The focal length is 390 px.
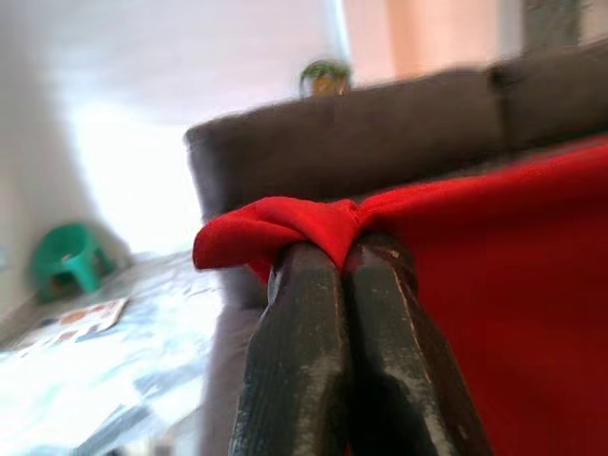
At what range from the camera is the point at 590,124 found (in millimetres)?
852

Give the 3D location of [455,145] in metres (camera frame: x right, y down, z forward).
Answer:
(0.313, -0.169, 0.809)

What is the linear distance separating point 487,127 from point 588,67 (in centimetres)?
25.4

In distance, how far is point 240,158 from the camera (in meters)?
0.763

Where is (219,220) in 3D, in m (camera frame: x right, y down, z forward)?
(-0.020, -0.001, 0.087)

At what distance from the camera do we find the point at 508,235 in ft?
0.305

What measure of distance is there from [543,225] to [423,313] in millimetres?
49

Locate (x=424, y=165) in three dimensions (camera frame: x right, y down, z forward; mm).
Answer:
(246, -127, 809)

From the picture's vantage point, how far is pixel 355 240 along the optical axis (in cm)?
8.4

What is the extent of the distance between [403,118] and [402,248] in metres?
0.754

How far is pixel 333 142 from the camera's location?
0.770 m

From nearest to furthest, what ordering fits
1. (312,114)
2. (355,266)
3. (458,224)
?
(355,266) → (458,224) → (312,114)

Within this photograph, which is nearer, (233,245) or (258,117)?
(233,245)

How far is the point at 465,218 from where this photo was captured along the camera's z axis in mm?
91

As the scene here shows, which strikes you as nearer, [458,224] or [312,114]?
[458,224]

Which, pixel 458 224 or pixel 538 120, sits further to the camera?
pixel 538 120

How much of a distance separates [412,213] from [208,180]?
72.8 centimetres

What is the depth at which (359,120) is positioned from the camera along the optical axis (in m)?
0.772

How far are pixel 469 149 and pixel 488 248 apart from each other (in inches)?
31.77

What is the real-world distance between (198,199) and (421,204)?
30.20 inches

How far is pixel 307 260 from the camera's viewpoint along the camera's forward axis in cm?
7.1

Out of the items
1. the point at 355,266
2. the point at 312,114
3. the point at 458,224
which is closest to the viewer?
the point at 355,266

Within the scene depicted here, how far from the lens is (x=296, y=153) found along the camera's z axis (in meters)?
0.767
